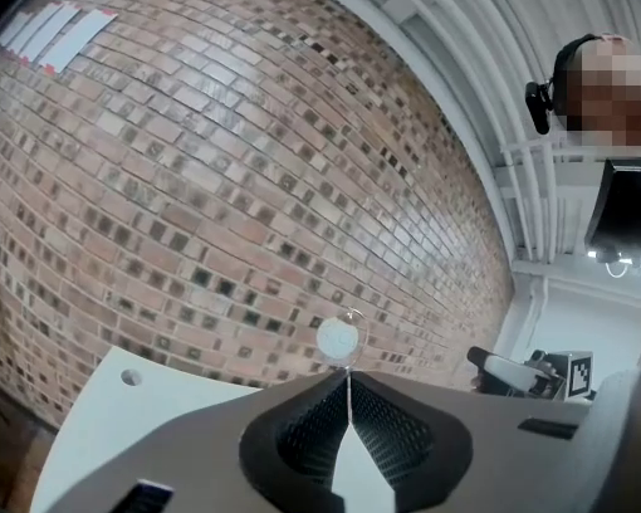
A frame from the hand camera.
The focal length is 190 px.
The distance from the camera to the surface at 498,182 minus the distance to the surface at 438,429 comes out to 127.8 cm.
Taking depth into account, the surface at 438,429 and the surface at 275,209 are 60.2 cm apart.
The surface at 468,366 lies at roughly 151.2 cm from the camera.
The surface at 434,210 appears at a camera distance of 88.4 cm.
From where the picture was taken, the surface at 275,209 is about 57.9 cm away.
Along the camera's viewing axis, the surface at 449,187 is 92.9 cm out.
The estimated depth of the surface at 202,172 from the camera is 48.4 cm.
